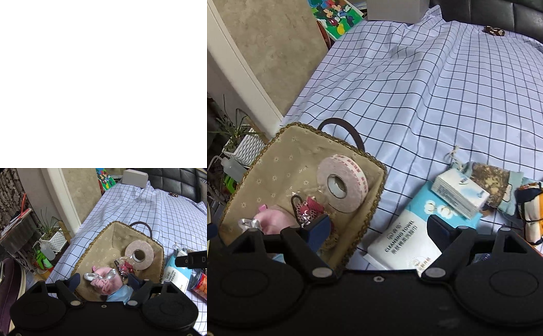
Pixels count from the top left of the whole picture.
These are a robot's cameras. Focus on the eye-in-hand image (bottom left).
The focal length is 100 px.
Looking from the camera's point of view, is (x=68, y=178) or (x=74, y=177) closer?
(x=68, y=178)

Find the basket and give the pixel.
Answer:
(103, 245)

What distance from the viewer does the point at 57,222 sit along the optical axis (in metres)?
0.511

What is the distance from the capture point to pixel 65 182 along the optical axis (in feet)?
1.120

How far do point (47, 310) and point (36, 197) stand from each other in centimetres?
66.0

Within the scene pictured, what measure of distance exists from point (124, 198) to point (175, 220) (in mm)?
369

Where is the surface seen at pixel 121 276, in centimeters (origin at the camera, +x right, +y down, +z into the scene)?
(4.5, 6.4, 24.3)

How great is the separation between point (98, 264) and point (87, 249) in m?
0.081

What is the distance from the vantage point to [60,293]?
0.232ft

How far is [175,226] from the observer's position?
373mm

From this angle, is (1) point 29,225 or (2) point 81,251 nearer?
(2) point 81,251

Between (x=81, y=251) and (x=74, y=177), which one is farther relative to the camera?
(x=74, y=177)

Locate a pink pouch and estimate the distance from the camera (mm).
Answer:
(108, 284), 193 mm

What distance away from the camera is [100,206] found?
596mm

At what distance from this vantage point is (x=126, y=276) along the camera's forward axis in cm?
24.0

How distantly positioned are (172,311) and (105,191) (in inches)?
31.58

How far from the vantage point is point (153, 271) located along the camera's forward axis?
23.5 cm

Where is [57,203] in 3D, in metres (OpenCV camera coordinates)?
(-0.226, -0.233, 0.384)

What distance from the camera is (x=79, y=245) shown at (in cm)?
33.2
